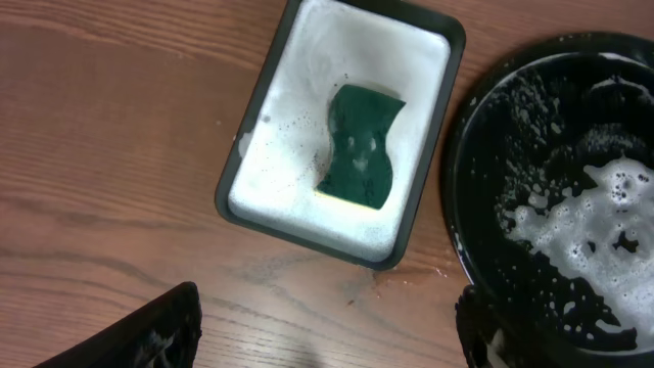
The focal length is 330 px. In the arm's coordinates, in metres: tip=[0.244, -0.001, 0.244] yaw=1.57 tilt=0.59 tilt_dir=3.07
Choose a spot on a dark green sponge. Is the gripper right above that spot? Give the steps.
Dark green sponge: at (358, 180)
Going straight down, the gripper lands at: (316, 250)
Error right in the picture: about 0.038 m
Error up in the picture: about 0.068 m
Picture right, in the arm's axes = (cos(yaw), sin(yaw)) = (cos(1.57), sin(1.57)) = (0.001, 1.000)
Picture up, in the arm's axes = (-sin(yaw), cos(yaw)) = (-1.000, 0.001)
Move = error right * picture right + error up * picture up = 0.038 * (0.001, 1.000) + 0.068 * (-1.000, 0.001) = (-0.068, 0.038) m
New position = tip + move = (0.244, -0.001) + (-0.068, 0.038) = (0.176, 0.037) m
Distance to move = sqrt((-0.068)^2 + 0.038^2) = 0.078 m
Lined up (within 0.02 m)? 0.078 >= 0.02, so no
